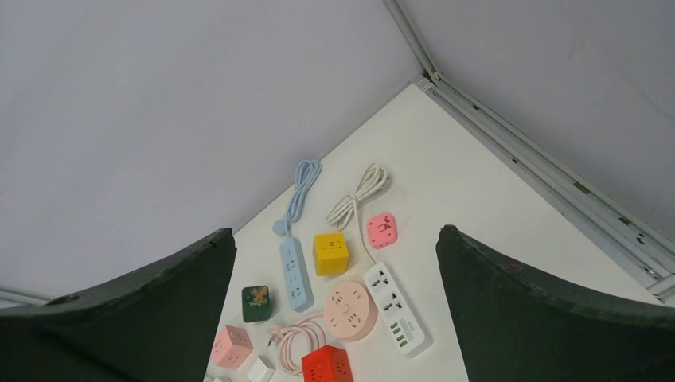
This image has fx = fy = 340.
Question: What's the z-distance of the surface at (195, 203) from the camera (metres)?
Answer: Its depth is about 0.905 metres.

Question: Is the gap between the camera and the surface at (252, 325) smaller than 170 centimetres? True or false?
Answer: true

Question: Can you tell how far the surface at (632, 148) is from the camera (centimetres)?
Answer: I'd say 39.4 centimetres.

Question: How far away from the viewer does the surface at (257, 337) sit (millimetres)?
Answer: It's 743 millimetres away.

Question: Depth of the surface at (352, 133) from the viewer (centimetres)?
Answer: Somewhere near 91.4 centimetres.

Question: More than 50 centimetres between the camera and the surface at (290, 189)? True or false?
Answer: true

